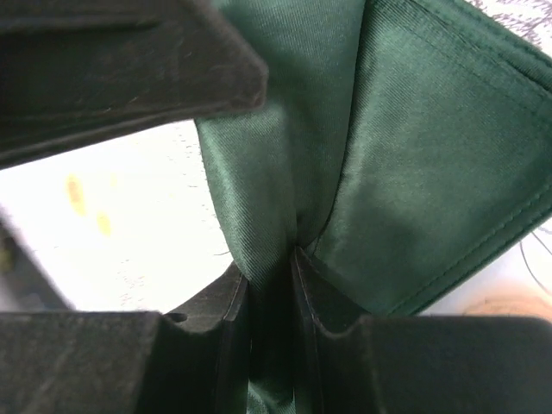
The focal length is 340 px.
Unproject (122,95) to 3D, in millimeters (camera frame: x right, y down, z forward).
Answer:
(-35, -26, 77)

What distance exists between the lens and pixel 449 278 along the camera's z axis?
120mm

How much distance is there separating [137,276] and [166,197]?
7.2 centimetres

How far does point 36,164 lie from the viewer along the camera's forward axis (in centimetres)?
28.9

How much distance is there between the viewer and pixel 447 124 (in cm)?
11.0

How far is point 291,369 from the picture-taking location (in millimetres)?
123

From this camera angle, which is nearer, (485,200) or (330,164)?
(485,200)

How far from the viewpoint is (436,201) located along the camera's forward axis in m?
0.118

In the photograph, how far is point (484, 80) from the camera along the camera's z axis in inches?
4.01

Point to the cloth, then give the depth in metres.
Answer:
[415, 172], 0.120 metres

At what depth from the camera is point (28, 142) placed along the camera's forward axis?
6.8cm

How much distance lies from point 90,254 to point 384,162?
0.243 meters

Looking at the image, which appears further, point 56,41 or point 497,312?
point 497,312

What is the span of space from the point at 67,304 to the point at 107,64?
1.034 feet

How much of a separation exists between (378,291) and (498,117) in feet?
0.247

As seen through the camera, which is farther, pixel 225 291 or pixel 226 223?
pixel 226 223

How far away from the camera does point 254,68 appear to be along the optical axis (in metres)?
0.089

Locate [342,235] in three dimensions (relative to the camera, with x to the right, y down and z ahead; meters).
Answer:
(0.028, 0.010, 0.141)
